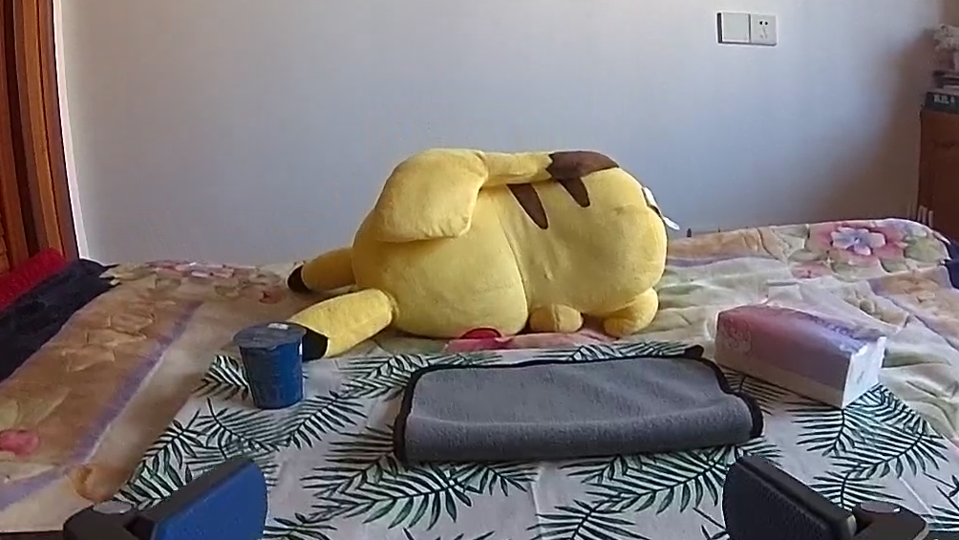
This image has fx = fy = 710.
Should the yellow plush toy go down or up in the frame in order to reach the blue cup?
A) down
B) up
A
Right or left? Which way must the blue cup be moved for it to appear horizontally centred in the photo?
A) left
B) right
B
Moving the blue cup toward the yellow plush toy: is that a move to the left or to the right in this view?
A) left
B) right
B
